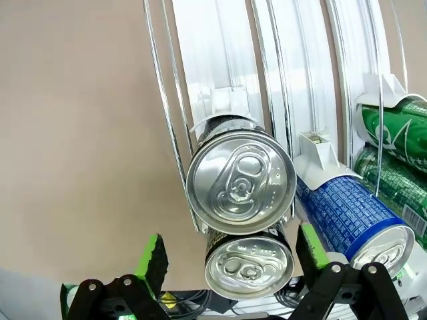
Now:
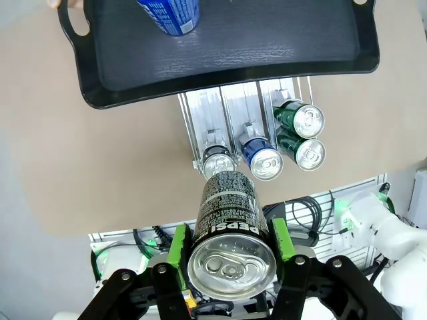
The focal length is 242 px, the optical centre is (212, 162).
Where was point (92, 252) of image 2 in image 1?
[62, 285]
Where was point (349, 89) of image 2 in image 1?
out of view
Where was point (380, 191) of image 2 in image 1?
out of view
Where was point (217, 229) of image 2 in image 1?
moved
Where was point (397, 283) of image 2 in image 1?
out of view
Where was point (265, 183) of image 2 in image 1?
hidden
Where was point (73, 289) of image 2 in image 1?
hidden
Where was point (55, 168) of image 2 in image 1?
out of view
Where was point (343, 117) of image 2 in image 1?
out of view
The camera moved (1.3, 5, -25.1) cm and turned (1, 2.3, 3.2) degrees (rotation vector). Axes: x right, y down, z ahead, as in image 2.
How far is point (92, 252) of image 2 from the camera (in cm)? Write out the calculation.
Same point in image 1: (62, 285)
Lens distortion: too large to triangulate
Estimated depth: about 73.1 cm
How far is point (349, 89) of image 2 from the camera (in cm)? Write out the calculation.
Same point in image 1: out of view, so can't triangulate
Estimated depth: about 46.3 cm
